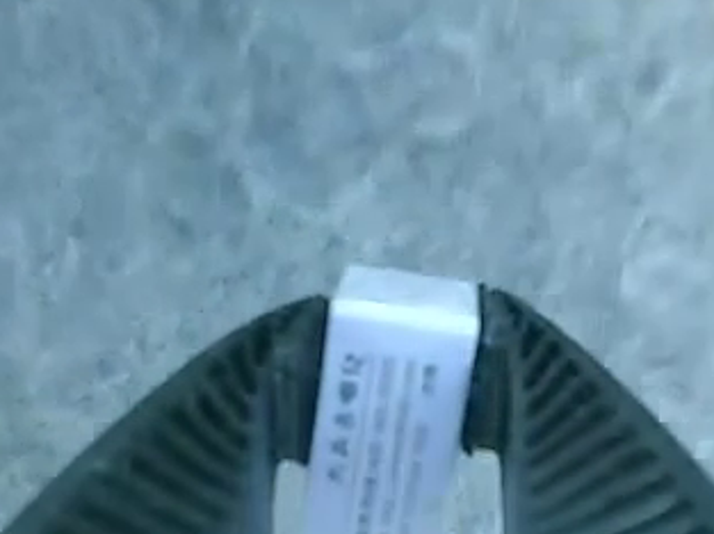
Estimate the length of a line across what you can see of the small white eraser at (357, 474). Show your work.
Real size: about 1.5 cm
Edges: (309, 467), (445, 488)
Size in pixels = sqrt((445 - 309)^2 + (488 - 467)^2) = 138 px
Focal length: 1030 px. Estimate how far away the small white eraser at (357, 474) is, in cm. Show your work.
Distance from the camera = focal length * real size / size in pixels = 1030 * 1.5 / 138 = 11.2 cm
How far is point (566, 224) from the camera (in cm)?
20.5
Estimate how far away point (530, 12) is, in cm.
20.7
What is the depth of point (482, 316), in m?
0.12
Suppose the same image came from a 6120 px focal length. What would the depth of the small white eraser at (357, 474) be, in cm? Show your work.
Distance from the camera = focal length * real size / size in pixels = 6120 * 1.5 / 138 = 66.5 cm
